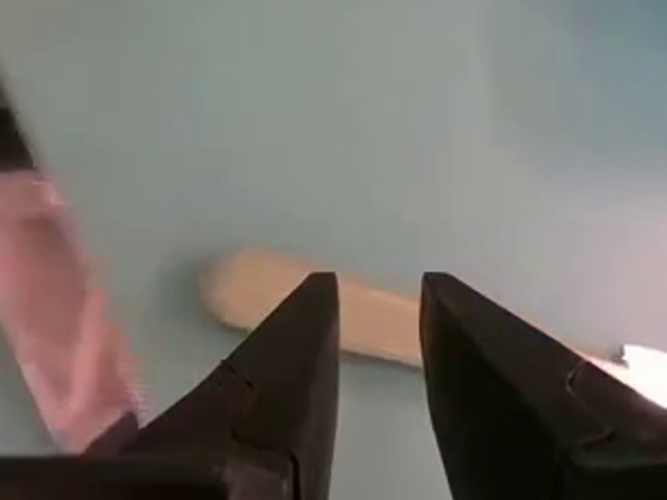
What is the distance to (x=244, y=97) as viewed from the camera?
172 millimetres

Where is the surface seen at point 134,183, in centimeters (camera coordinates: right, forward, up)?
(-4.3, 15.4, 1.5)

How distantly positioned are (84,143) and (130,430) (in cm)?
6.2

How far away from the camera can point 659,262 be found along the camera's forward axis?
0.658ft

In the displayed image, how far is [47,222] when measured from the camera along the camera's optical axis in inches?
5.59

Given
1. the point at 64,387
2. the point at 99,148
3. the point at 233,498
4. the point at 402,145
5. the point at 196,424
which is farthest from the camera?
the point at 402,145

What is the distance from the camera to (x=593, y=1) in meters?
0.23

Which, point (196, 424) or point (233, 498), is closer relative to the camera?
point (233, 498)

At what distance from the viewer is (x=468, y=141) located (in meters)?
0.19

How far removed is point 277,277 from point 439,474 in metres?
0.05

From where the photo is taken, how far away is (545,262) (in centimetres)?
18.6

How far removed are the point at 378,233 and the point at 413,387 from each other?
0.04m

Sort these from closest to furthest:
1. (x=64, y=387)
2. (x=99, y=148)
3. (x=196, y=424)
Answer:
(x=196, y=424) → (x=64, y=387) → (x=99, y=148)

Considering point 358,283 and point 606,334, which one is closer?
point 358,283

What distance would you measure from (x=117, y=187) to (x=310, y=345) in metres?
0.09

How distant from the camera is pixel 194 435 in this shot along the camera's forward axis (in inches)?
2.45

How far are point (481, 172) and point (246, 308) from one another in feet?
0.26

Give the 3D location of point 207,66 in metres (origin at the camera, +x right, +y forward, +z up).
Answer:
(-0.031, 0.172, 0.045)

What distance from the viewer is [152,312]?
0.14 metres

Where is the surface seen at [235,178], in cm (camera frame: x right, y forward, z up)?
(-2.2, 16.3, 1.7)

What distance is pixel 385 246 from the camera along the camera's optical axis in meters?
0.17

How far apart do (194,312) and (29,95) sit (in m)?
0.06
